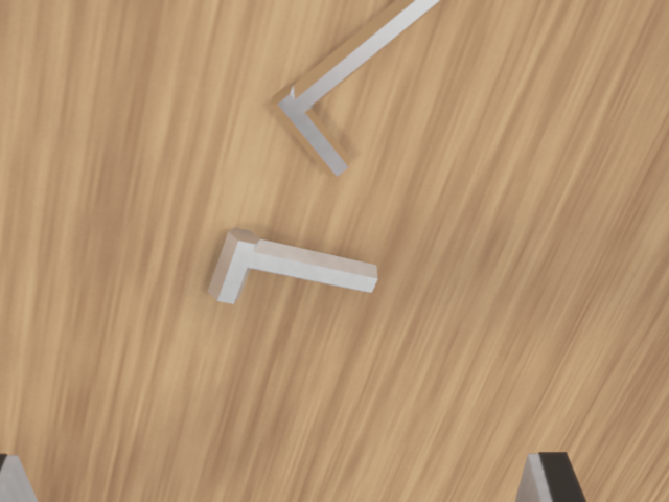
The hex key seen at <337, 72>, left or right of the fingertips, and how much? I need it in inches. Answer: right: 0.5 inches
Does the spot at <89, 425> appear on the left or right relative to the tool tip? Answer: left
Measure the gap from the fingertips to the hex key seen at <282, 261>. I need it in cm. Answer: 6.8 centimeters
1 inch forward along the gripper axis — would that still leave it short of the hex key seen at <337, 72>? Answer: yes
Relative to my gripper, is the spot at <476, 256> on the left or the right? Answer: right
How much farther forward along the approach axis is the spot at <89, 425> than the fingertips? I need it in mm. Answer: 54 millimeters
